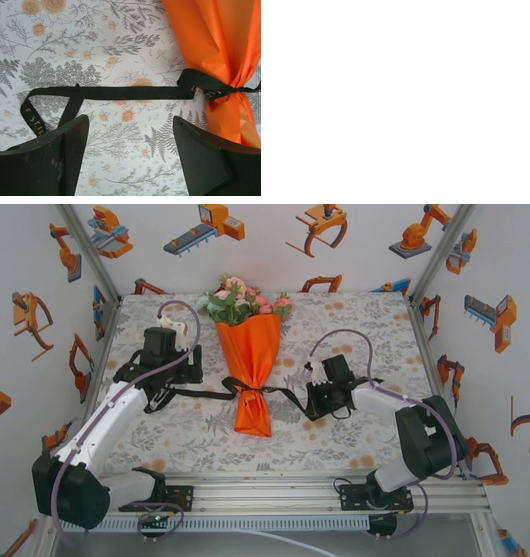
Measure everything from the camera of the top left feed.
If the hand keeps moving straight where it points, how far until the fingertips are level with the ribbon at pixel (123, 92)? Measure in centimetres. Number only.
11.9
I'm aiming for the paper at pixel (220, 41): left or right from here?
right
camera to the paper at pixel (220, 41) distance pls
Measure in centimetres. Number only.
21.7
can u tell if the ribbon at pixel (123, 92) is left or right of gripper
left
